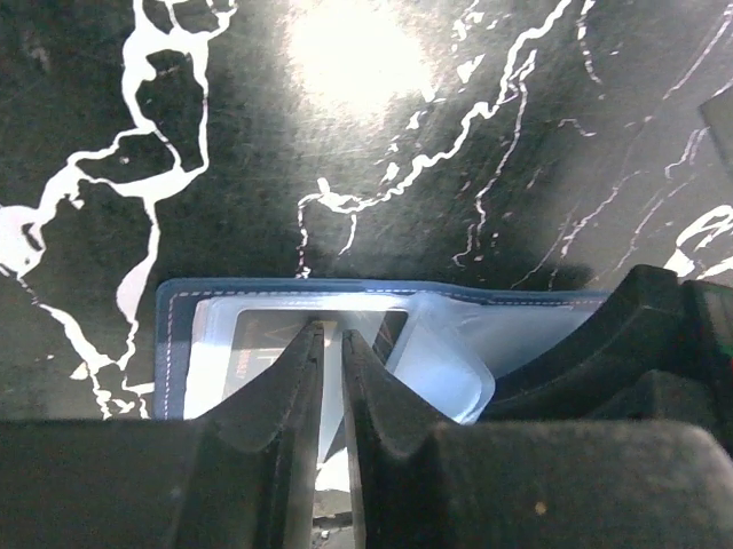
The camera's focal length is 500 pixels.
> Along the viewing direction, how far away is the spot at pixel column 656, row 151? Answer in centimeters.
Approximately 15.0 centimeters.
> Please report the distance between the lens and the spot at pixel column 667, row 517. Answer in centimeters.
The spot at pixel column 667, row 517 sits about 3.1 centimeters away.
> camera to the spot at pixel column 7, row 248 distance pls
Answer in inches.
Approximately 4.2 inches.
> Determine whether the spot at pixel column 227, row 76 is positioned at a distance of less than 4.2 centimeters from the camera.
No.
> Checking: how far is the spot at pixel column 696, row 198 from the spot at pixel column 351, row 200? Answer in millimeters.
About 124 millimeters.
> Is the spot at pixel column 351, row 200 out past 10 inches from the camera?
No.
